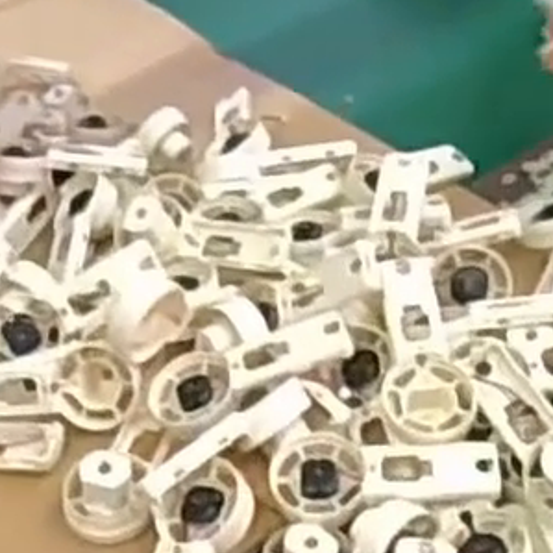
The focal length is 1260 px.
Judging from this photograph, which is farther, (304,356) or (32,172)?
(32,172)

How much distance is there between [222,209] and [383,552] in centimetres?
23.9

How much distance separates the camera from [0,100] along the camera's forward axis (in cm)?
75.4

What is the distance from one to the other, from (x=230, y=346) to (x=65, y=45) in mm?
397

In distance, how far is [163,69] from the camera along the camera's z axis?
0.862m

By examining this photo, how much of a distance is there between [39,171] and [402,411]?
0.273 m

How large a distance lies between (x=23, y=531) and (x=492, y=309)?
0.765 feet

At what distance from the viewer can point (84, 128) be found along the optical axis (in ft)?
2.482

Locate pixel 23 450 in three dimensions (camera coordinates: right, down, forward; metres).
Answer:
(-0.115, 0.079, 0.572)

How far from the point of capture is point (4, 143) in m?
0.726

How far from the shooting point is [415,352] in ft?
1.822

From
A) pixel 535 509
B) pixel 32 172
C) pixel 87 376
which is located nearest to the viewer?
pixel 535 509

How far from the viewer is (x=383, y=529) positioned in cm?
51.1

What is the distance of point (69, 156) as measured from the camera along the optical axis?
2.298ft

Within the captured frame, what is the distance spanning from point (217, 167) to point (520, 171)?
0.181 metres

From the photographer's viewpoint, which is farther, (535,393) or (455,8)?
(455,8)

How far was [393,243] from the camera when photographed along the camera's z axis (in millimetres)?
613

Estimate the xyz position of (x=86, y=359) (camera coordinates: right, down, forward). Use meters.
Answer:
(-0.089, 0.039, 0.586)

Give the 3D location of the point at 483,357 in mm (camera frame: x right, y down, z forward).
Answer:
(91, 36, 559)

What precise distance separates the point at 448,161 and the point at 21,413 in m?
0.287

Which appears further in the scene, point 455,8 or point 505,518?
point 455,8

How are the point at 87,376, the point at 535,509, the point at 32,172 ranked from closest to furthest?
the point at 535,509 → the point at 87,376 → the point at 32,172

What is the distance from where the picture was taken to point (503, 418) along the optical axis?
0.544 m
